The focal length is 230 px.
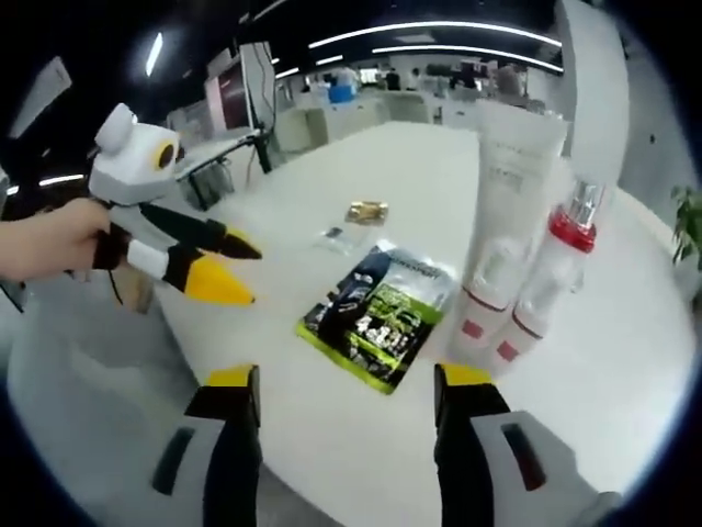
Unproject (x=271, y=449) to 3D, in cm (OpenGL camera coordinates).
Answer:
(-6.2, -15.2, -14.0)

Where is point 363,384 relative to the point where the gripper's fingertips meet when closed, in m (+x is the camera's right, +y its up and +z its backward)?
(0.003, -0.045, -0.050)

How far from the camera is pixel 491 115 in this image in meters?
0.099

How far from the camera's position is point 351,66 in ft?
11.367

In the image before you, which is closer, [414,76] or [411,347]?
[411,347]

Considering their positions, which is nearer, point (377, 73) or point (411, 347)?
point (411, 347)

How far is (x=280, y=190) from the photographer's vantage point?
1.660ft

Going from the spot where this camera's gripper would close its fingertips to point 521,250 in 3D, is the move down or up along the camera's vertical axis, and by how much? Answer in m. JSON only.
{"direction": "up", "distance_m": 0.063}

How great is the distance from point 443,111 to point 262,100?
204.0 cm

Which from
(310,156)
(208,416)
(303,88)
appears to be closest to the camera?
(208,416)

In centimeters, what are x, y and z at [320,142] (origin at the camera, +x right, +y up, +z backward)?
(-36.9, 176.0, -298.2)

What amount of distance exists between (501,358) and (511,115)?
0.160m

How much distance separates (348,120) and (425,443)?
9.745 ft

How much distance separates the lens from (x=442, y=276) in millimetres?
245

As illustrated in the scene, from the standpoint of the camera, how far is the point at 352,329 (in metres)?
0.216

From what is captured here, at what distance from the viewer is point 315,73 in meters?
3.665

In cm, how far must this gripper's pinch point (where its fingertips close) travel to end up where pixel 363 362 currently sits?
7.0

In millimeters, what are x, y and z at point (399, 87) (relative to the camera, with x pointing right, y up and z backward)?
(1051, 3529, -3530)

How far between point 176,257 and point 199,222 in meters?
0.081

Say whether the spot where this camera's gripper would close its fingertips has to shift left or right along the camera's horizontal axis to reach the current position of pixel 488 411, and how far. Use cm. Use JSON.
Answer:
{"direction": "right", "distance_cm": 4.0}

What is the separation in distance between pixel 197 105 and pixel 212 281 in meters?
4.996

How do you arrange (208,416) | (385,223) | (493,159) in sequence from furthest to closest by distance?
(385,223), (493,159), (208,416)

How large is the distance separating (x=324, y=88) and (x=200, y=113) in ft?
8.412

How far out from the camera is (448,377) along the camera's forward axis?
0.088 meters

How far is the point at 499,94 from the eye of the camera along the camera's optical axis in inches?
85.61

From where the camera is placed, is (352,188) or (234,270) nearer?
(234,270)

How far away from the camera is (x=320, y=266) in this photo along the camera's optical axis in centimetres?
29.4
